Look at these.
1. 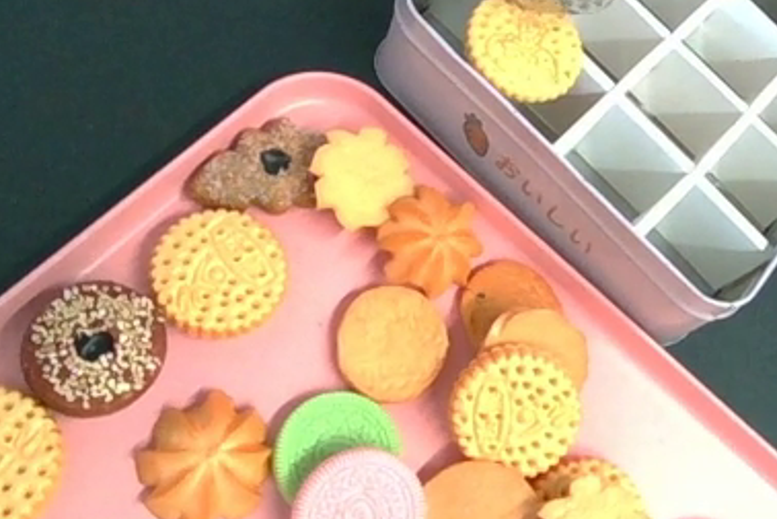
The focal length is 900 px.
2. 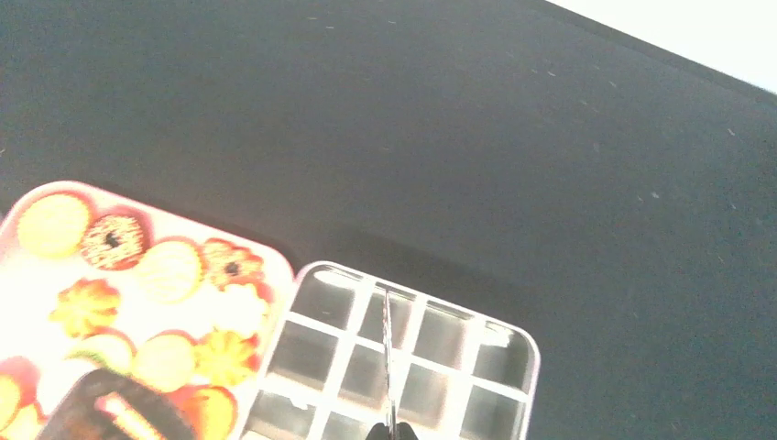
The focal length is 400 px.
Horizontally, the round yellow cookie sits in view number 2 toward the left.
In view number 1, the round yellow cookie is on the left.
